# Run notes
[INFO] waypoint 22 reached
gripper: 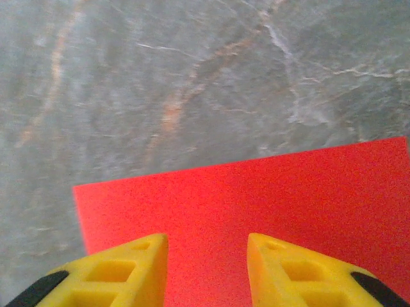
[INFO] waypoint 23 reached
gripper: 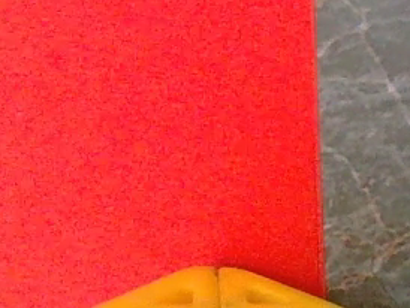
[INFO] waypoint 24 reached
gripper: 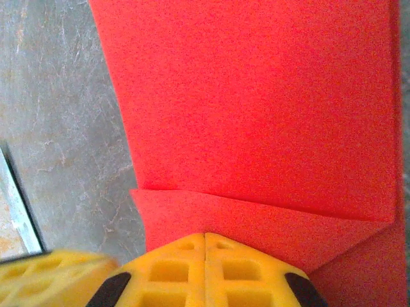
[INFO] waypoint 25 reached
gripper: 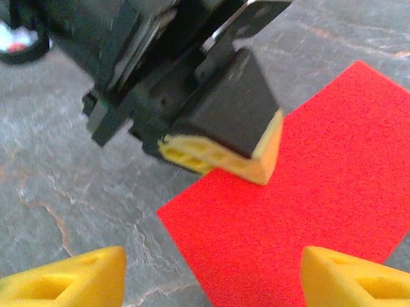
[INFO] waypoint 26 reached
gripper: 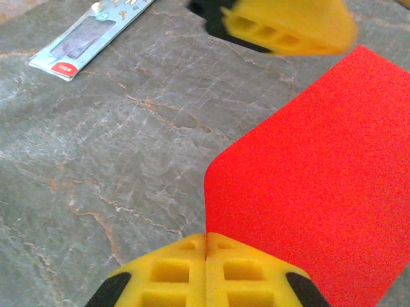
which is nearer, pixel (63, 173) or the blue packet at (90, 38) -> pixel (63, 173)
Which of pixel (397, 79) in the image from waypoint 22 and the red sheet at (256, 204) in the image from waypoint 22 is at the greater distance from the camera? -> the red sheet at (256, 204) in the image from waypoint 22
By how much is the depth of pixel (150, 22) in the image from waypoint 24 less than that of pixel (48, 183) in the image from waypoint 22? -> 11.8cm
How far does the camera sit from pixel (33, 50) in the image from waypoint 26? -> 32.1cm
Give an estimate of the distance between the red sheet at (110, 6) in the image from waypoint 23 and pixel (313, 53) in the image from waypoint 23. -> 3.2cm
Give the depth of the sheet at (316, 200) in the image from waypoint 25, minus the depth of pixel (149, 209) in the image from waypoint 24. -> 4.3cm
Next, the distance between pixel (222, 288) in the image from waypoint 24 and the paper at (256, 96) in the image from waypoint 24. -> 4.8cm
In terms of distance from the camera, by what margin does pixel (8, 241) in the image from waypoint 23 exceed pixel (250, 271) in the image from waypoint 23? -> 3.3cm
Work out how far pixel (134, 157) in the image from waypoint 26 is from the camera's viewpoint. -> 19.6cm
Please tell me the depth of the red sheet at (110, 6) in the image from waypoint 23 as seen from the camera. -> 8.1cm
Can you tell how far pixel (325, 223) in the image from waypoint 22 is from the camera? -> 9.4cm
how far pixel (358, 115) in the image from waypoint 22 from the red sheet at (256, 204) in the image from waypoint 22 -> 5.2cm
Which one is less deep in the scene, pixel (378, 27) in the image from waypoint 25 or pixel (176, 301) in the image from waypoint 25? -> pixel (176, 301) in the image from waypoint 25
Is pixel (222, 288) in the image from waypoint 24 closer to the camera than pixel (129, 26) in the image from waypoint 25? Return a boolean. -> true
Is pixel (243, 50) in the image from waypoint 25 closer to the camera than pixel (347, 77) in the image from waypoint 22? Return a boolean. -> false
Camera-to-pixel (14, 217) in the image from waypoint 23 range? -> 10.6cm
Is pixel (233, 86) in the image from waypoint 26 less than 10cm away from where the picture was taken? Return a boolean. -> false
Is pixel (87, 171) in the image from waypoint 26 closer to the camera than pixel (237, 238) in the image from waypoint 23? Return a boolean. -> false
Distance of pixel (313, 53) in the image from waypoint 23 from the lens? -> 6.4cm
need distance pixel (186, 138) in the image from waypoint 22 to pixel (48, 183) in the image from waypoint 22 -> 14.8cm
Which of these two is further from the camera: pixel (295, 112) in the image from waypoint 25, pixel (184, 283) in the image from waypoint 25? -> pixel (295, 112) in the image from waypoint 25
